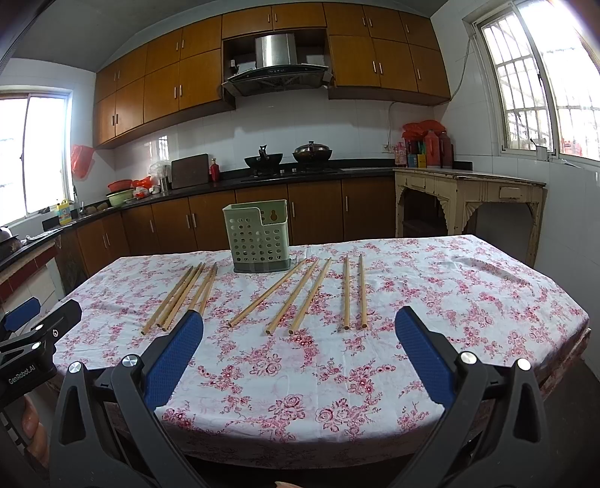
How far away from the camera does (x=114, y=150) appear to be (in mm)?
1937

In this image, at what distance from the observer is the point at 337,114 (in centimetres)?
189.8

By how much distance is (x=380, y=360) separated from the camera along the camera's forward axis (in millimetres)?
238

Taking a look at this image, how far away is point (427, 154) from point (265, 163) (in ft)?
4.576

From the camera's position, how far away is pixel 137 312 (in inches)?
13.64

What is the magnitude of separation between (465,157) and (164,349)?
2.243 metres

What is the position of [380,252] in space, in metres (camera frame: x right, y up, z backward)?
(0.199, -0.021, -0.546)

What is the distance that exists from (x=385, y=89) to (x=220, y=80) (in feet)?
4.461

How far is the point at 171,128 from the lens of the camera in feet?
6.270

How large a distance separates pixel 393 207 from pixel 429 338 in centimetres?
169.2

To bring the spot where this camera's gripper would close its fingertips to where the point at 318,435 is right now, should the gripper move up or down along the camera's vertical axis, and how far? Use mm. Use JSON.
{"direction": "down", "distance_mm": 136}

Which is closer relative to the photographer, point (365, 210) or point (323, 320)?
point (323, 320)

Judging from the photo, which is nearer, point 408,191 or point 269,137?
point 408,191

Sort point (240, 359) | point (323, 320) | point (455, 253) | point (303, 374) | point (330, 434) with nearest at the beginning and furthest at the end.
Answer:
point (330, 434) → point (303, 374) → point (240, 359) → point (323, 320) → point (455, 253)

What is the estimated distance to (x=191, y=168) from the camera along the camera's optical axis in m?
1.986

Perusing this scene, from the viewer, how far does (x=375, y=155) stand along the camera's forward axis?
2011 mm

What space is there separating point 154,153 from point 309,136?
1643 millimetres

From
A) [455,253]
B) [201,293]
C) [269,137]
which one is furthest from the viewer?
[269,137]

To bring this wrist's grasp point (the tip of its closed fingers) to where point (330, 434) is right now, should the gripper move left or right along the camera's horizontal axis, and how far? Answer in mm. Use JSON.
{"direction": "right", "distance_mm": 27}

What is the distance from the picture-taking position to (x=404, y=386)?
0.195m

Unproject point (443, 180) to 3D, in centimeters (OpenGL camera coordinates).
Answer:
(64.5, 28.3, -86.3)

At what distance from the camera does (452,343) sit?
0.237 metres

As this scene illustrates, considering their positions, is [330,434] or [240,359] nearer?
[330,434]

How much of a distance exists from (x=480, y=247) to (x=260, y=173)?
1636 mm

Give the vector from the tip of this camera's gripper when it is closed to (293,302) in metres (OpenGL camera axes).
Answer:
(-0.011, -0.061, -0.247)

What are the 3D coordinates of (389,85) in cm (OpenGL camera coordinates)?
(73.8, 129.9, -147.1)

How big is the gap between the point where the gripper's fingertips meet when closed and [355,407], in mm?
146
